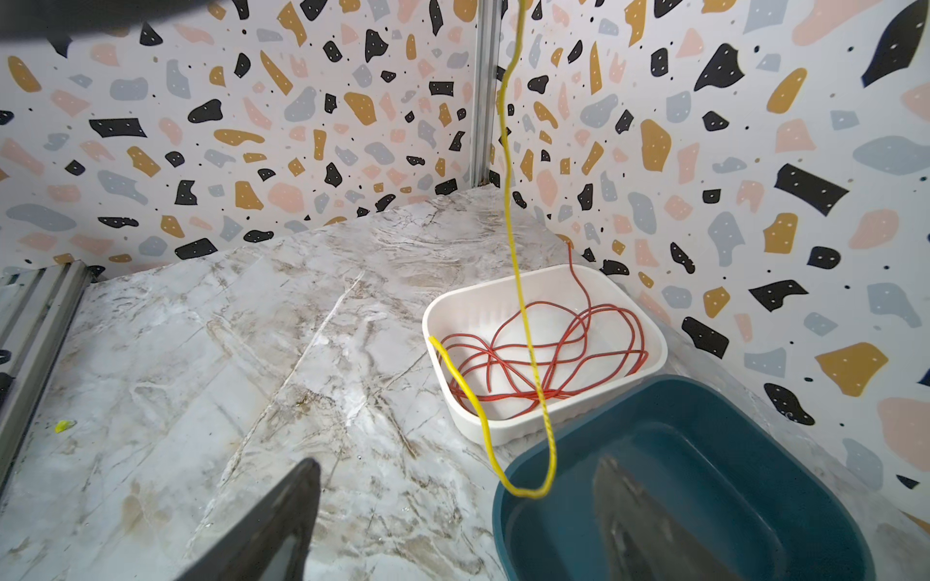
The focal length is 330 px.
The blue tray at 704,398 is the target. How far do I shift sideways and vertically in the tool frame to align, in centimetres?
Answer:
23.3 centimetres to the right and 13.6 centimetres down.
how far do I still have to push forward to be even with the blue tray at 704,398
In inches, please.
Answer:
6.5 inches.
